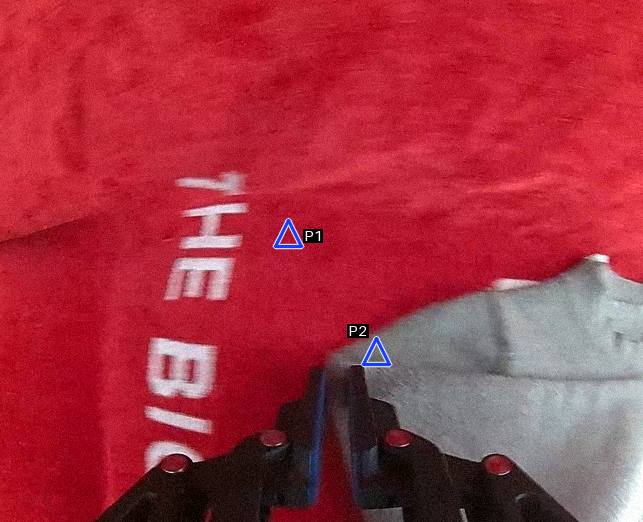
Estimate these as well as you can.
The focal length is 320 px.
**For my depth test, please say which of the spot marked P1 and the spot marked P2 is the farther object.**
The spot marked P1 is deeper.

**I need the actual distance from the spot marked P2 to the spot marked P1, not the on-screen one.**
My estimate is 7.5 cm.

